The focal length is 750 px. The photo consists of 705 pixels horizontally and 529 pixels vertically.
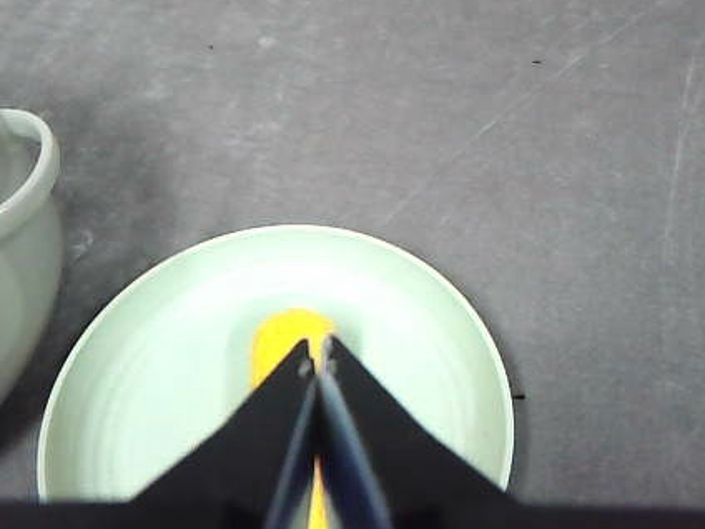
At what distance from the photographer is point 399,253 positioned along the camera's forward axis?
0.369 metres

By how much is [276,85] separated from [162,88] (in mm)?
79

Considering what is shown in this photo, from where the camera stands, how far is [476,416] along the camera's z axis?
0.334 meters

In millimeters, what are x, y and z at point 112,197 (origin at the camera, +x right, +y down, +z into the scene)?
(-143, -40, 440)

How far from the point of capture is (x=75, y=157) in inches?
18.25

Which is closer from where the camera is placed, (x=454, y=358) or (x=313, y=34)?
(x=454, y=358)

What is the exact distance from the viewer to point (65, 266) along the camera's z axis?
409 mm

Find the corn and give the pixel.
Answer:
(286, 336)

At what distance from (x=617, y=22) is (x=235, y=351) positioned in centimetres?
34.8

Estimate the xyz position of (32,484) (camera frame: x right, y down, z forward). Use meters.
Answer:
(-0.142, 0.098, 0.337)

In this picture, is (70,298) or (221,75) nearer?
(70,298)

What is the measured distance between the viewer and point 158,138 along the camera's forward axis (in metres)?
0.469

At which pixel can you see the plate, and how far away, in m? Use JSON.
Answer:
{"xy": [158, 366], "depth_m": 0.360}

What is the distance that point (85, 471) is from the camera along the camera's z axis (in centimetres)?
32.6

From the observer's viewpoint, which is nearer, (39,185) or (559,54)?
(39,185)

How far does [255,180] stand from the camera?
0.442 metres

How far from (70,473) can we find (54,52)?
338 mm

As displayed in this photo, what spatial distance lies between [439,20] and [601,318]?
25.9 centimetres

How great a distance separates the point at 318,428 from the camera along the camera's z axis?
0.116 meters
